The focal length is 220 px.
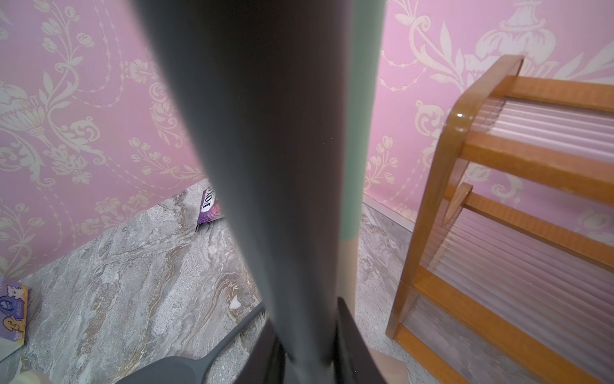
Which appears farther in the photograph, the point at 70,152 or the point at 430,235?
the point at 70,152

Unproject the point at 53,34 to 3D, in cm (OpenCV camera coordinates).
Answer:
(-47.6, -26.8, 40.3)

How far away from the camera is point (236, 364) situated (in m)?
0.302

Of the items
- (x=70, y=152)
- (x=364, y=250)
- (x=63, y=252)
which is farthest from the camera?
(x=63, y=252)

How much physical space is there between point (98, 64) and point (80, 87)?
0.058 meters

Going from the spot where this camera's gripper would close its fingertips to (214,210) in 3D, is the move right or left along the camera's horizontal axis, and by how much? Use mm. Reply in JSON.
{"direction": "left", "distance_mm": 208}

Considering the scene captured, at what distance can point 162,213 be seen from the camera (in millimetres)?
549

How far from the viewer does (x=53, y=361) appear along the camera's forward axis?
0.333 metres

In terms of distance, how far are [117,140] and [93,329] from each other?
0.384m

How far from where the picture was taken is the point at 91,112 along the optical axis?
18.80 inches

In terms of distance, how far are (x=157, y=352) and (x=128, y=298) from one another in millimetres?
130

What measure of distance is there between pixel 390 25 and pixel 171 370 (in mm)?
543

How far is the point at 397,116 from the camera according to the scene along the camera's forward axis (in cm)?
36.2

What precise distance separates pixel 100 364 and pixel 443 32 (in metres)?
0.640

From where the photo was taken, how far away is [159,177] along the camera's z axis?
2.028 ft

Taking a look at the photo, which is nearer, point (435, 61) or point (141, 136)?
point (435, 61)

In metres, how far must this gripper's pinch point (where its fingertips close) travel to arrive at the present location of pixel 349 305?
0.024

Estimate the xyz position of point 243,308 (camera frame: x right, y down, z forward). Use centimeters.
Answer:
(-10.5, 18.5, 35.5)

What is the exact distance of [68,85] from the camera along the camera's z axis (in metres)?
0.440

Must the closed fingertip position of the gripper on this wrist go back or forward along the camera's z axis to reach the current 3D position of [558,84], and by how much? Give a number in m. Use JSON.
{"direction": "forward", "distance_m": 0.043}

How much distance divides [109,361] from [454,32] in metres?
0.632

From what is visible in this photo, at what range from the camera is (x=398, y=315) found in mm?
241

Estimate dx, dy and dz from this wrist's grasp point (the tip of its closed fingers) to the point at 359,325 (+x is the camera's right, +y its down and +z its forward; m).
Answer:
(0.076, 0.137, 0.221)

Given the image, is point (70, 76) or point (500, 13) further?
point (70, 76)

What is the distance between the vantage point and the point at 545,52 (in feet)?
0.683

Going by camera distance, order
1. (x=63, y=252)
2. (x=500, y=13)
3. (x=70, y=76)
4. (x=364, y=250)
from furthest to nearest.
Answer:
(x=63, y=252) > (x=70, y=76) > (x=364, y=250) > (x=500, y=13)

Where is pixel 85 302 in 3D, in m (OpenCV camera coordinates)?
(-0.412, 0.198, 0.398)
